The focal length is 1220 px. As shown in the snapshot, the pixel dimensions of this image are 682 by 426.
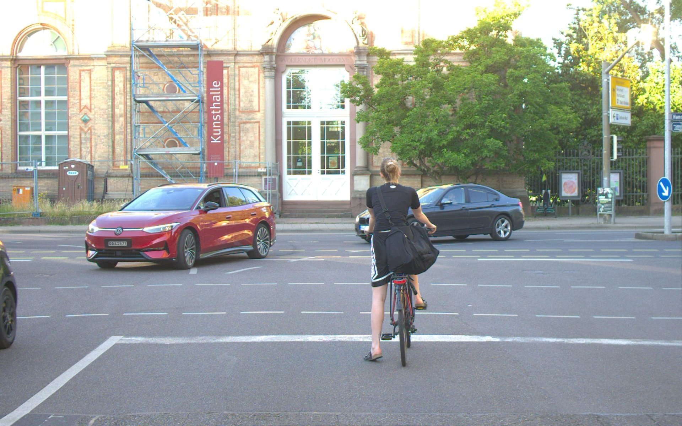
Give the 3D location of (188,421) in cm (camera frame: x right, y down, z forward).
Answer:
(-99, 139, 800)

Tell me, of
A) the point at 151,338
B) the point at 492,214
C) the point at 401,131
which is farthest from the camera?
the point at 401,131

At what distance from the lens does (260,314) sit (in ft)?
46.6

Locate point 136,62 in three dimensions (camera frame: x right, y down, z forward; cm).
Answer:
(-790, -569, 4755)

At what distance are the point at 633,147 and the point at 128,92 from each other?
20.5 meters

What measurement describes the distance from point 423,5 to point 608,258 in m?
24.8

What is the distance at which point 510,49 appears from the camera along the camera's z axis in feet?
141

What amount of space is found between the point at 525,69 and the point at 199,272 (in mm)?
26523

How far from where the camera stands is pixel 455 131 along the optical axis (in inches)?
1698

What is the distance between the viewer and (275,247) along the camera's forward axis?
2447 centimetres

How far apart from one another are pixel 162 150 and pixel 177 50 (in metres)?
4.54

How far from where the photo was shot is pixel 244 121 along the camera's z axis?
47603mm

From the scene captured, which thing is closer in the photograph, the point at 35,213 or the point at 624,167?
the point at 35,213

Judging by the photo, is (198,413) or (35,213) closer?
(198,413)

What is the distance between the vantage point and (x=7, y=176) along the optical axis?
160ft

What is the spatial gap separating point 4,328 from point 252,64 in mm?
36900

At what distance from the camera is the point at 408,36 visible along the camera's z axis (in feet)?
156

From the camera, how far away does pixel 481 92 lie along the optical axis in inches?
1680

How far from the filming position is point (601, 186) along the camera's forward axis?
171 ft

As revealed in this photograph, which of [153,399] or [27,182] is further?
[27,182]

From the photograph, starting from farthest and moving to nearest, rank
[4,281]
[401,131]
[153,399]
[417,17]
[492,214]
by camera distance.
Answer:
[417,17] → [401,131] → [492,214] → [4,281] → [153,399]

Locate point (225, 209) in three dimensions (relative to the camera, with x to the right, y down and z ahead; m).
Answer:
(-2.09, 0.02, 22.55)

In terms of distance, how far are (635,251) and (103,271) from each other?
11807 mm
